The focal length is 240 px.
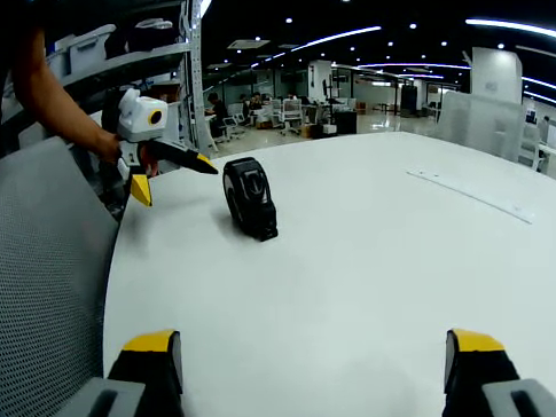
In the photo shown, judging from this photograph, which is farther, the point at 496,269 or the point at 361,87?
the point at 361,87

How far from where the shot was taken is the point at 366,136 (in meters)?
0.883

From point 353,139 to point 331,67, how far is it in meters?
5.873

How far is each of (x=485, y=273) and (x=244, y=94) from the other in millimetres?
6561

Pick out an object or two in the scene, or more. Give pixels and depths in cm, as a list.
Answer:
- tape measure (250, 197): 28.8 cm

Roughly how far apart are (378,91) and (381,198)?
6.253m

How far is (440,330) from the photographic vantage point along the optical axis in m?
0.145

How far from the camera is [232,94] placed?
230.51 inches

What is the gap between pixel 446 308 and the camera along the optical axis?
0.162 meters

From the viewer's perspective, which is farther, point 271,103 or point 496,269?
point 271,103

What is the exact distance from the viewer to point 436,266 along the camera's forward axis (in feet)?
0.698

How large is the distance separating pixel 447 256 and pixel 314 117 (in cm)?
519.0

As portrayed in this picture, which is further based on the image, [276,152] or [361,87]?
[361,87]

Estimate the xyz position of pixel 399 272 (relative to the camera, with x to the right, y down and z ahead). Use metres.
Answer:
(0.121, 0.064, 0.217)

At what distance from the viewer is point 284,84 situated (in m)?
5.874

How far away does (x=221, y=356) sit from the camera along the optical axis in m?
0.156

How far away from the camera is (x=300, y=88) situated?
5.920 m

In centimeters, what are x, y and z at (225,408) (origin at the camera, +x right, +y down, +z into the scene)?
(-4.2, 13.0, 11.7)
